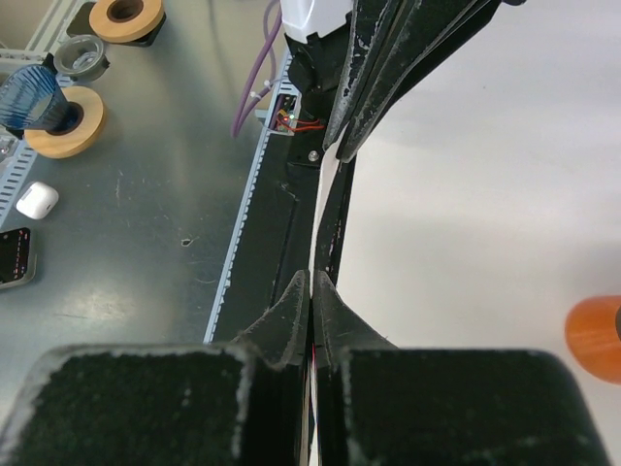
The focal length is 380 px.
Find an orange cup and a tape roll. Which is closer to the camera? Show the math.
Orange cup: pixel (594, 322), depth ~ 37.5 cm
Tape roll: pixel (119, 21), depth ~ 60.2 cm
Compare the depths: 37.5 < 60.2
Answer: orange cup
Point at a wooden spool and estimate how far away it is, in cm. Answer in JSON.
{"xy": [54, 146], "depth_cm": 53.0}
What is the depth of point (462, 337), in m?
0.42
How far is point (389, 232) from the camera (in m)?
0.47
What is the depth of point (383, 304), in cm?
43.7
